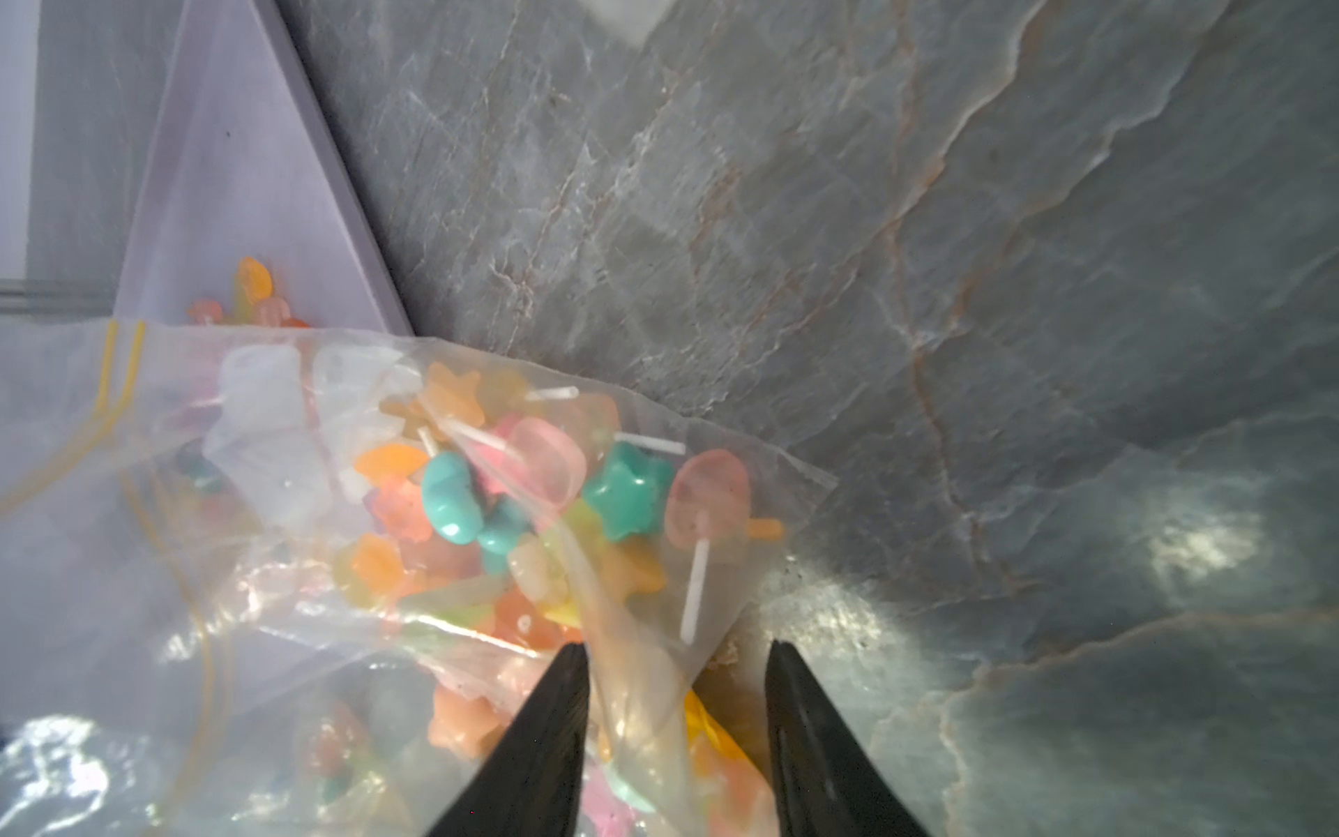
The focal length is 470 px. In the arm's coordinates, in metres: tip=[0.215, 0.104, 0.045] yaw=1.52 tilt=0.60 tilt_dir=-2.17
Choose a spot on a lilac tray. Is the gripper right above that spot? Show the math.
Lilac tray: at (248, 190)
Where the gripper would land: (739, 594)
Error right in the picture ≈ -0.258 m
Error up in the picture ≈ 0.124 m
Picture right, in the arm's axes = (cos(yaw), sin(yaw)) = (cos(1.52), sin(1.52)) = (0.051, 0.999)
Picture up, in the arm's axes = (-sin(yaw), cos(yaw)) = (-0.999, 0.051)
Move = error right × picture right + error up × picture up = -0.258 × (0.051, 0.999) + 0.124 × (-0.999, 0.051) = (-0.137, -0.251) m
New position = tip + move = (0.215, 0.104) + (-0.137, -0.251) = (0.078, -0.147) m
Length of the move = √((-0.137)² + (-0.251)²) = 0.286 m
Lined up (within 0.02 m)? 0.286 ≥ 0.02, so no
